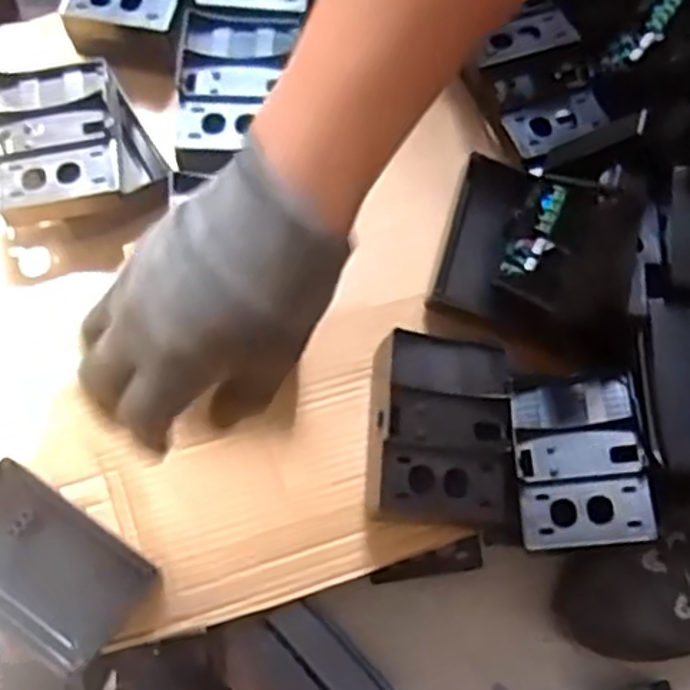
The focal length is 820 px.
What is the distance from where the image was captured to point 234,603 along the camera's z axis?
533 mm

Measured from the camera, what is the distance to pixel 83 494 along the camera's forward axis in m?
0.552

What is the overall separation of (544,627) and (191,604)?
277 mm

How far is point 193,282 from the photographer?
1.184ft

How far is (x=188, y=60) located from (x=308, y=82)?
326 millimetres

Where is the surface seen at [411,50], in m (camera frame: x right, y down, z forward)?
(0.027, -0.116, 0.342)

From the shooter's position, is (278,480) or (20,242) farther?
(20,242)

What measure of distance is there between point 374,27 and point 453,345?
0.266m

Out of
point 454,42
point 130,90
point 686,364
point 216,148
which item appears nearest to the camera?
point 454,42

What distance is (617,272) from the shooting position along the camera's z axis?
0.563 m

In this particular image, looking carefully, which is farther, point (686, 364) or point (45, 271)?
point (45, 271)

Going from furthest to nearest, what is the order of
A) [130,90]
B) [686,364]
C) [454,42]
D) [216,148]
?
[130,90] → [216,148] → [686,364] → [454,42]

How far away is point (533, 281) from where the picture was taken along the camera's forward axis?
22.92 inches

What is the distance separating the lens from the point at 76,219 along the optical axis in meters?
0.614

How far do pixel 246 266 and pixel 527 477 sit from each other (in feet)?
0.930

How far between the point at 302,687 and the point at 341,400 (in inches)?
7.94

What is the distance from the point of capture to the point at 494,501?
532 mm

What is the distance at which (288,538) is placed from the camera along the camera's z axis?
0.552 m

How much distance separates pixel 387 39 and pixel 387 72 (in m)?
0.012

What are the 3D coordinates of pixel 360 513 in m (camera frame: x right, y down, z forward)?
(0.011, 0.118, 0.564)

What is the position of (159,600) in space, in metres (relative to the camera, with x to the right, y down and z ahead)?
(-0.120, 0.167, 0.524)

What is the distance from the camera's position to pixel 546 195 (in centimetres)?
58.1

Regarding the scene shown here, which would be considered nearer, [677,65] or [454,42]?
[454,42]
